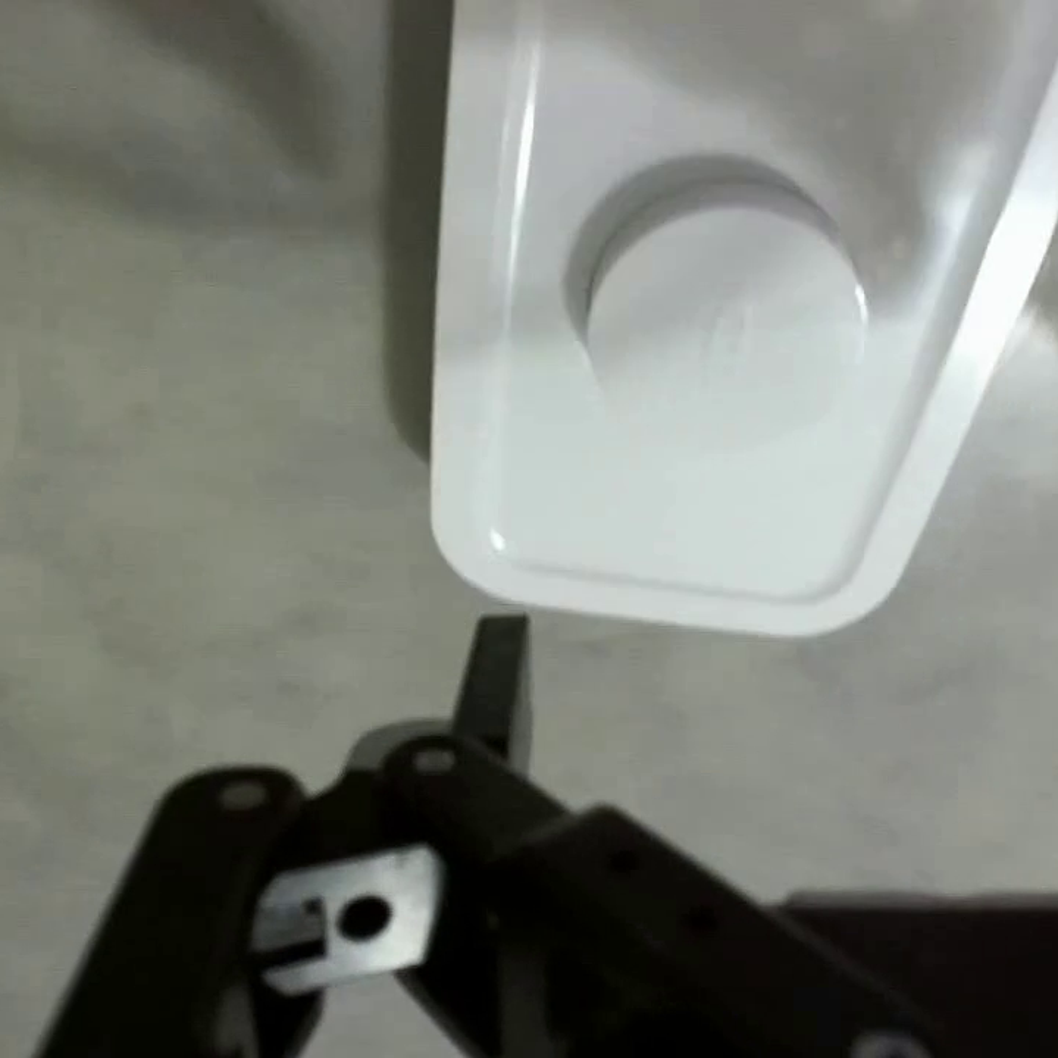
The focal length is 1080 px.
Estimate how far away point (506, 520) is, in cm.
26.9
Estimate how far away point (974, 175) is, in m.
0.216
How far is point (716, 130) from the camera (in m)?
0.212
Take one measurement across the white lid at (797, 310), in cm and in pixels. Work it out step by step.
Physical size: about 12.3 cm
Endpoints: (437, 295), (1015, 320)
Size in the image = sqrt((1015 - 437)^2 + (320 - 295)^2) = 579 px
